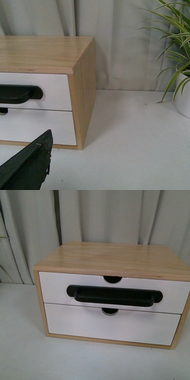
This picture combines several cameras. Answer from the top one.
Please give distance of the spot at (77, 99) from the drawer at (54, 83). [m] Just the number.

0.052

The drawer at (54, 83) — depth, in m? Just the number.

0.307

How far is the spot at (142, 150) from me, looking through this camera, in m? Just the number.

0.392

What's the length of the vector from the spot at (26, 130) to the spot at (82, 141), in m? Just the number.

0.128

